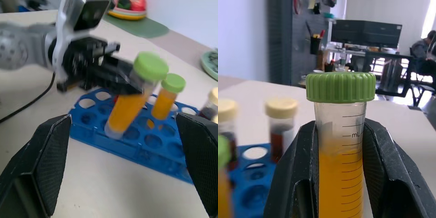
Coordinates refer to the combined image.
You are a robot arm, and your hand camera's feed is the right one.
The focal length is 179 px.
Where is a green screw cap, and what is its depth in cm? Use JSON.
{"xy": [340, 87], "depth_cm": 7.2}
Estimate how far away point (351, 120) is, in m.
0.080
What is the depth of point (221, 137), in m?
0.127
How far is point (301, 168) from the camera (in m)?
0.061
